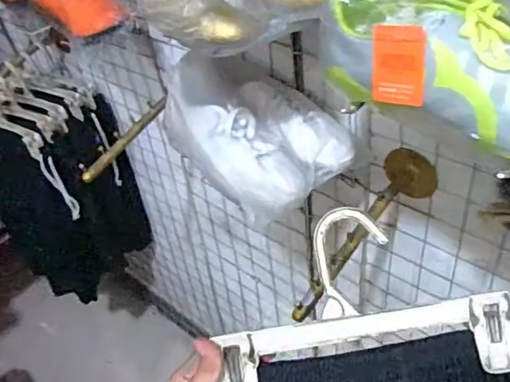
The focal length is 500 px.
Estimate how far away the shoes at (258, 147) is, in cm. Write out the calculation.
Edge pixels: (175, 64), (326, 183)
Physical size ≈ 23.5 cm
Apparent size = √((326 - 175)² + (183 - 64)²) = 192 px
Depth = focal length · physical size / apparent size = 500 · 23.5 / 192 = 61.2 cm
